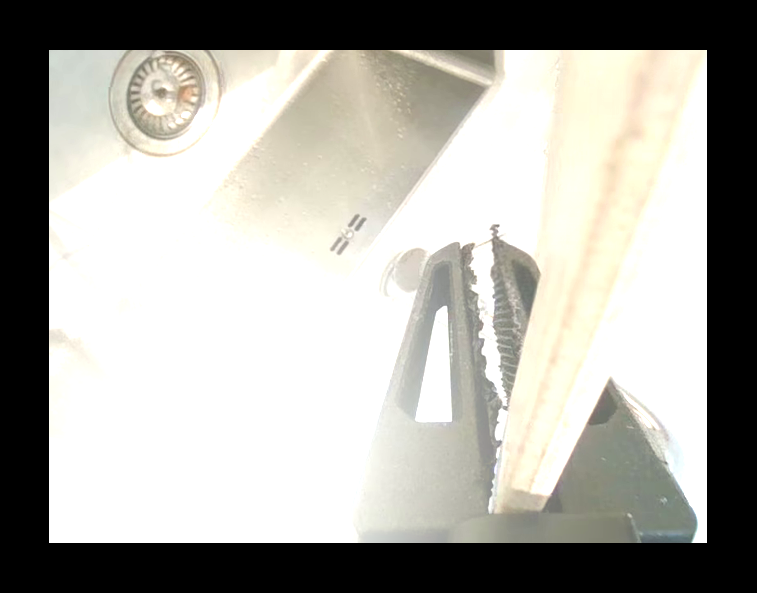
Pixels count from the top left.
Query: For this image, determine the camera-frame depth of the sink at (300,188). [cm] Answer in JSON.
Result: {"estimate_cm": 58.1}
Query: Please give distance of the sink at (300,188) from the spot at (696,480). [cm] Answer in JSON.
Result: {"estimate_cm": 50.2}
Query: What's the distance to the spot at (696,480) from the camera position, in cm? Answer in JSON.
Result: {"estimate_cm": 48.4}
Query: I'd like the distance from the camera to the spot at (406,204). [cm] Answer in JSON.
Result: {"estimate_cm": 55.0}
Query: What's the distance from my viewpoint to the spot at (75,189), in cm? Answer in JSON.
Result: {"estimate_cm": 48.6}
